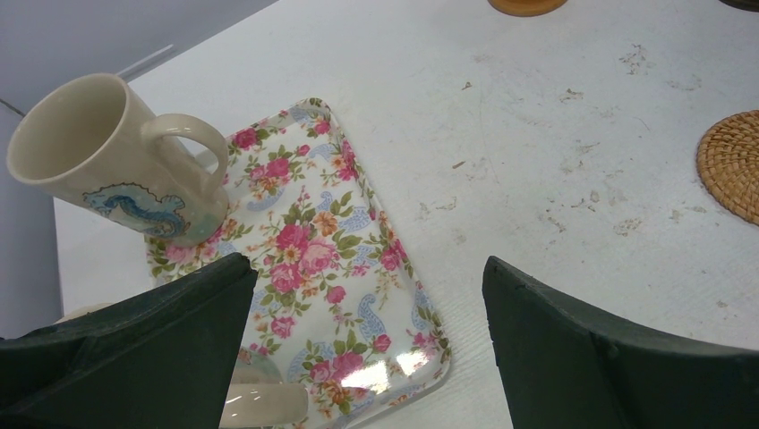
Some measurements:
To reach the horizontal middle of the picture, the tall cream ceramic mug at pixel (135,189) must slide right.
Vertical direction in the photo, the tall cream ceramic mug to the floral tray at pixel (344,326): down.
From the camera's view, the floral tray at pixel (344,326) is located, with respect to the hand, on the left.
